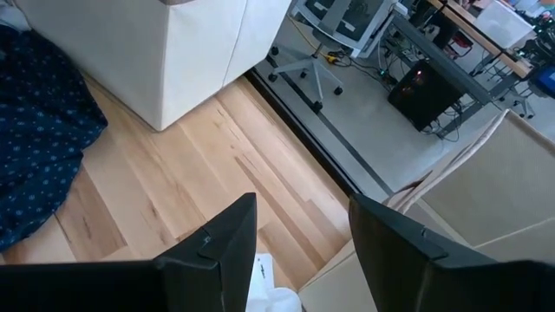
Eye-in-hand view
sideways move needed to align with the black garment at (53, 121)? Give it in centimetres. Round it.
left 25

Does the TCP fall short of the black garment at (53, 121) after 10 cm along its heading?
yes

